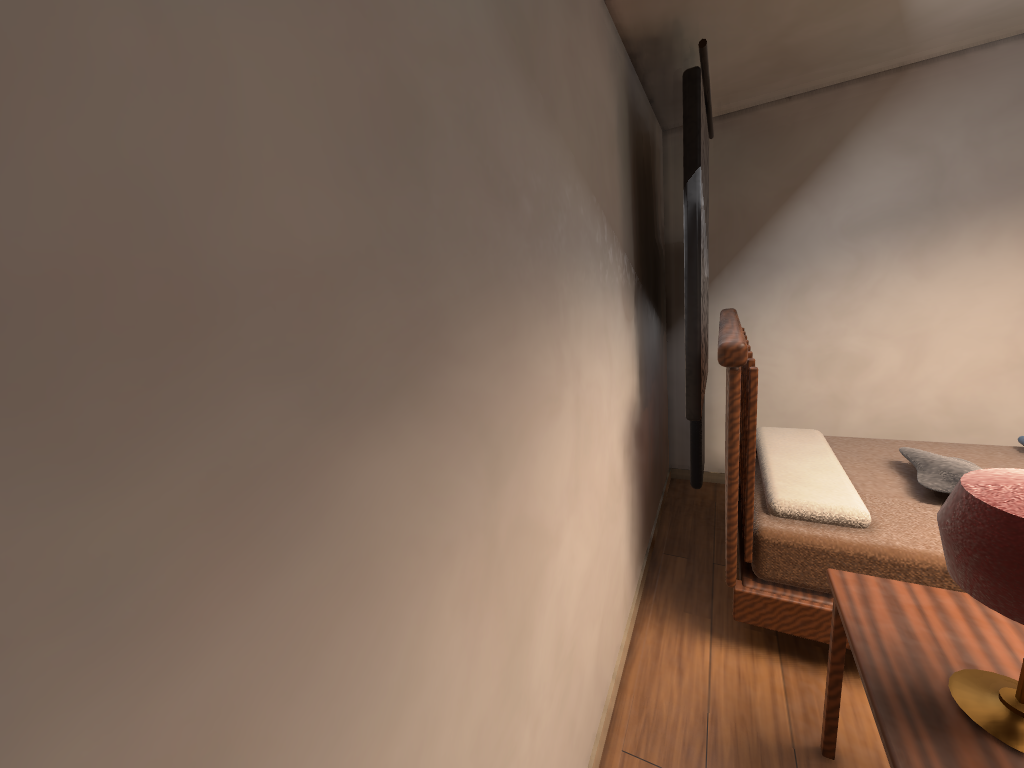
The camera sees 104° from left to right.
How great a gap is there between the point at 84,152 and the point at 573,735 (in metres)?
1.651

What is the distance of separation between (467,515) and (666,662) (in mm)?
1697

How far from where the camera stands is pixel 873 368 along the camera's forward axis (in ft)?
8.635

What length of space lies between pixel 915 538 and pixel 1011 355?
176.6cm

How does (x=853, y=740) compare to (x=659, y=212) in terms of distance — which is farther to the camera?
(x=659, y=212)

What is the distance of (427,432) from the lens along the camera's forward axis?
23.88 inches

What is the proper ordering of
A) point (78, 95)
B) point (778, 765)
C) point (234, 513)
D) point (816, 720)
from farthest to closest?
point (816, 720), point (778, 765), point (234, 513), point (78, 95)

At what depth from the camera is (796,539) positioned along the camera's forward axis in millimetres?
1623

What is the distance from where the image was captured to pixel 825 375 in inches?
108.66

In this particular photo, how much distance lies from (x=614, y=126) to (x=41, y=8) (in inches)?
68.08

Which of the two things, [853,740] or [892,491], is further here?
[892,491]

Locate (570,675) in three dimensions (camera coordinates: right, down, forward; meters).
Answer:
(0.177, 0.883, 1.203)

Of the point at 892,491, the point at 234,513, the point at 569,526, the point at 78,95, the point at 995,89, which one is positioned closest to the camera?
the point at 78,95

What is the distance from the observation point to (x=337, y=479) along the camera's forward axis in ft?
1.526

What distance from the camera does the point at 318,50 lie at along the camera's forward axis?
43.8cm

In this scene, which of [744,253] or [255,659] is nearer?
[255,659]

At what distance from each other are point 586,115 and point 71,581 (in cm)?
152.6

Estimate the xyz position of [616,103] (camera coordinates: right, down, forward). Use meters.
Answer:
(0.431, -1.156, 1.638)

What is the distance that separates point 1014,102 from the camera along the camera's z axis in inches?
82.42

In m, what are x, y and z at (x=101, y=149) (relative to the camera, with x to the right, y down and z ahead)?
(-0.296, -0.169, 0.286)

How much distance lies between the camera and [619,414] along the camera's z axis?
68.66 inches

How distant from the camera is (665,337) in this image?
10.238 feet

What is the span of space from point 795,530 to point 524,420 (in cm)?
146.5
